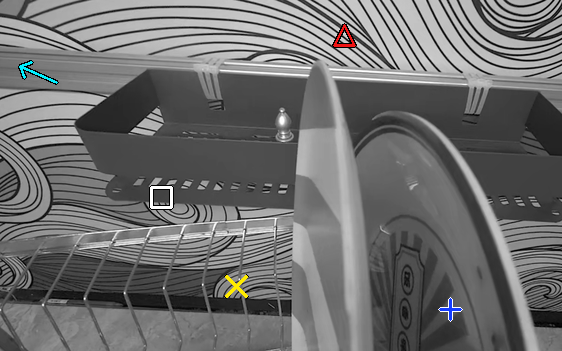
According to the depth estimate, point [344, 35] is 13.2 inches from the camera.
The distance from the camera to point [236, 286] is 23.7 inches.
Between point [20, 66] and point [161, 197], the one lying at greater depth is point [20, 66].
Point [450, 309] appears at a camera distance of 3.9 inches.
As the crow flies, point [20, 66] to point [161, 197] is 10.2 inches.
